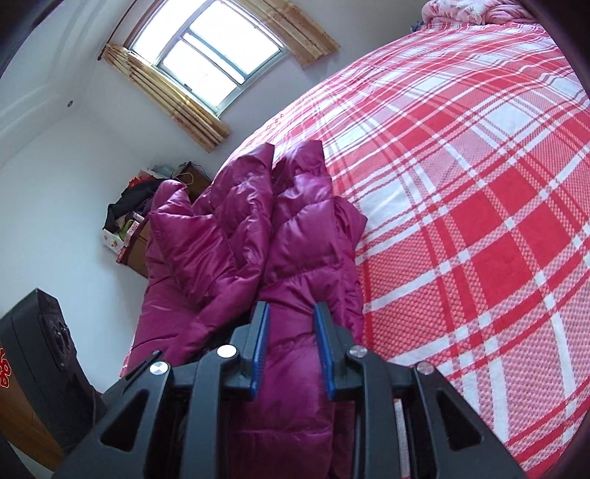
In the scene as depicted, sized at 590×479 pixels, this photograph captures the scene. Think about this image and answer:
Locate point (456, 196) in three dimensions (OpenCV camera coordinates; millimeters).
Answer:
(118, -39, 123)

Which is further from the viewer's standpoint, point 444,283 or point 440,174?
point 440,174

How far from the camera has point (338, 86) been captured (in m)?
0.592

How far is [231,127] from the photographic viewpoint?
73.98 inches

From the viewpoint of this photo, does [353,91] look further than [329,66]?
No

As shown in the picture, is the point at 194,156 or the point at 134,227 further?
the point at 194,156

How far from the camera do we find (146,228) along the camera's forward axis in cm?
151.6

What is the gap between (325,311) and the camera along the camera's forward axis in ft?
0.352

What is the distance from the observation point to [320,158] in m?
0.179

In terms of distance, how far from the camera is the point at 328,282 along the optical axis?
0.121 meters

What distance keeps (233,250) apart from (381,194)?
0.131 meters

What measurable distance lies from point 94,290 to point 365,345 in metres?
2.145

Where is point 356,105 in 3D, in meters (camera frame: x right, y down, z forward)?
(0.130, -0.279, 0.353)

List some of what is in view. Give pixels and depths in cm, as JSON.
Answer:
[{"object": "red-and-white plaid cotton cover", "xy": [479, 206], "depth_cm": 10.5}]

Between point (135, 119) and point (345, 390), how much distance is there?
2.793 meters

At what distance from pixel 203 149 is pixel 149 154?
70.8 cm

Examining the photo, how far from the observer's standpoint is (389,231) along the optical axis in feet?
0.504

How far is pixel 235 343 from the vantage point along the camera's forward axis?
3.36 inches
